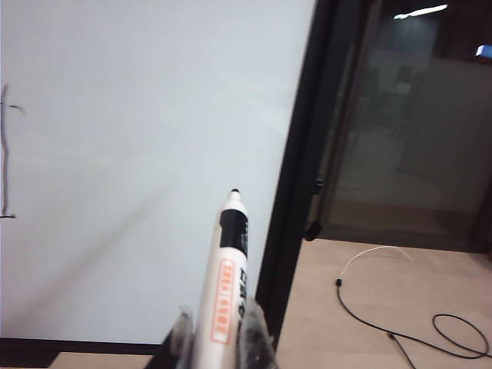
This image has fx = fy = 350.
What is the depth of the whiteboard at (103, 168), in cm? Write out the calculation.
True size ≈ 26.0 cm
Edge pixels: (9, 167), (279, 172)
Size in pixels = √((279 − 9)² + (172 − 167)²) = 270 px
Distance from the camera = focal length × true size ÷ size in pixels = 350 × 26.0 ÷ 270 = 33.7 cm
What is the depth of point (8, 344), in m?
0.40
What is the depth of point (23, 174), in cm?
33.6
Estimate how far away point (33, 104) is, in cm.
31.5
